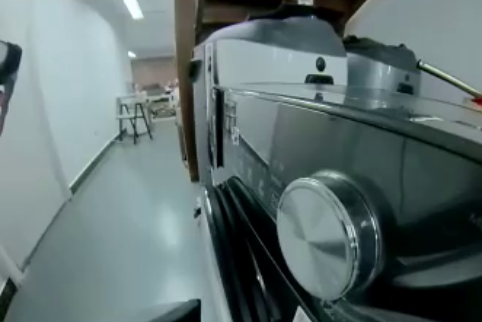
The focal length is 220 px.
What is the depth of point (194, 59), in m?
0.909
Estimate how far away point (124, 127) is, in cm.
323.7
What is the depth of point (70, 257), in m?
1.026
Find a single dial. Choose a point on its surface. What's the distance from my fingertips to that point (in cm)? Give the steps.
Where the fingertips would meet: at (256, 297), depth ≈ 10.7 cm
Single dial: at (329, 239), depth ≈ 9.3 cm
Ahead = object depth - fingertip depth = 9.3 - 10.7 = -1.4 cm
Right of the fingertips ≈ 3.3 cm
Down from the fingertips ≈ -3.3 cm
Distance = √(ahead² + right² + down²) = √((-1.4)² + 3.3² + (-3.3)²) = 4.9 cm
